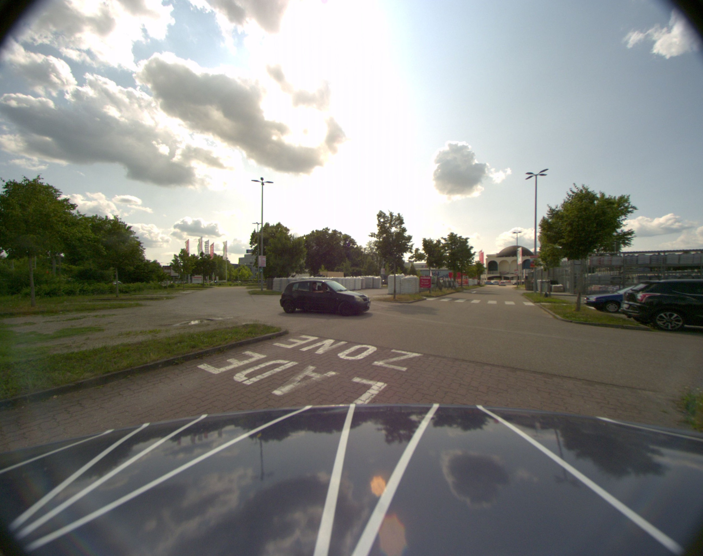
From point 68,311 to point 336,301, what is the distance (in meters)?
12.1

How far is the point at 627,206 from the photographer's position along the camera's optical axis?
5466cm

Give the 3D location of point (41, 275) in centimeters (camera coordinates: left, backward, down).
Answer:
(2558, -2029, -42)

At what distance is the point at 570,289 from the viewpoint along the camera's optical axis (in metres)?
30.7

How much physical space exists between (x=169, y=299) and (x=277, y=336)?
1746 cm

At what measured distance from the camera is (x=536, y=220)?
979 inches

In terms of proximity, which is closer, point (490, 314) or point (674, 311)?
point (674, 311)

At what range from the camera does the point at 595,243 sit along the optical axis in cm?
1009

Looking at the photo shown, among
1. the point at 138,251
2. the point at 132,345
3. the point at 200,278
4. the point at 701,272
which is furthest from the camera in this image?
the point at 200,278

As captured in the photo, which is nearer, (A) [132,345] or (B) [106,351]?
(B) [106,351]

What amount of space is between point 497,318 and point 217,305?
15284 millimetres

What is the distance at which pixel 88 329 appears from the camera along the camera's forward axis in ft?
24.7

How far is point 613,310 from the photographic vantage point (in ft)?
38.4

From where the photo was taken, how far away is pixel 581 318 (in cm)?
965

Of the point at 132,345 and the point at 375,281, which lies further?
the point at 375,281

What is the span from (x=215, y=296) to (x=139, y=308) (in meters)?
11.1

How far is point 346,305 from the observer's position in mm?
9380

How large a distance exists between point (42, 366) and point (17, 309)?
12.9m

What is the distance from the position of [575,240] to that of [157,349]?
575 inches

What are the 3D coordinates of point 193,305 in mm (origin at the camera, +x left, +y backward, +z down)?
(9640, -14893, 1507)

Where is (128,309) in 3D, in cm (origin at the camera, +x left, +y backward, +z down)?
(1135, -1247, 145)

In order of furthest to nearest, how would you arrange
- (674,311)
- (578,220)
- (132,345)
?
(578,220)
(674,311)
(132,345)

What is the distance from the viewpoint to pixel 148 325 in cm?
831
